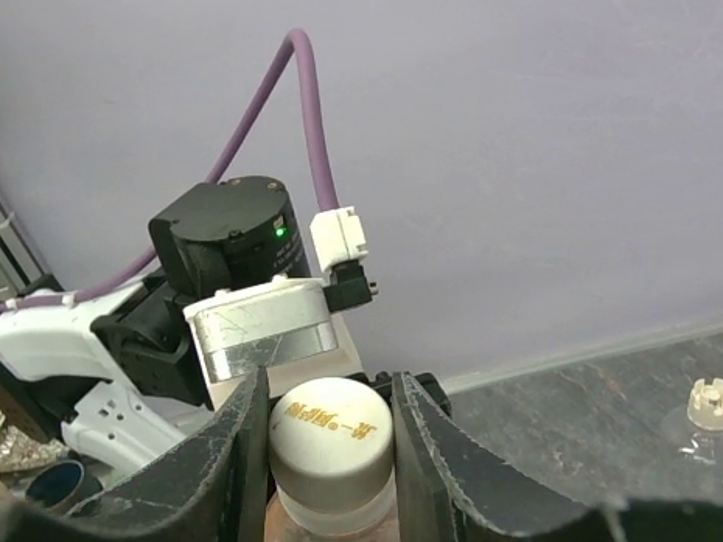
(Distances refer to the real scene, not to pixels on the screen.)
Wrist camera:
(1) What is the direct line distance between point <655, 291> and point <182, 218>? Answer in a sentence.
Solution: Point <182, 218> lies at a distance from point <655, 291> of about 714 mm.
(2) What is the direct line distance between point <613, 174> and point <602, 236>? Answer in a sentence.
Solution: Point <602, 236> lies at a distance from point <613, 174> of about 82 mm.
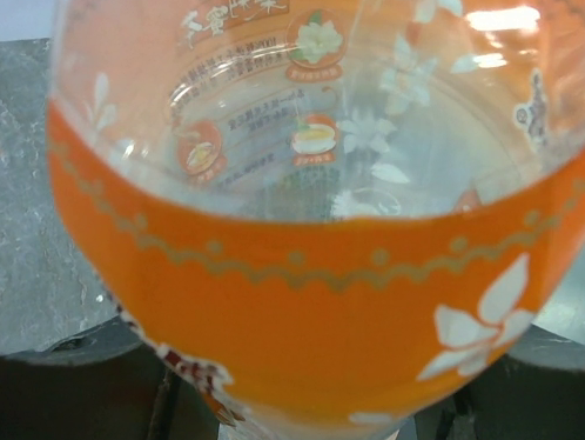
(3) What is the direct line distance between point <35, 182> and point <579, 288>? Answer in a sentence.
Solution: Point <579, 288> lies at a distance from point <35, 182> of about 636 mm.
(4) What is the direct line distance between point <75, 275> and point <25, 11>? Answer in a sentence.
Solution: Point <25, 11> lies at a distance from point <75, 275> of about 478 mm.
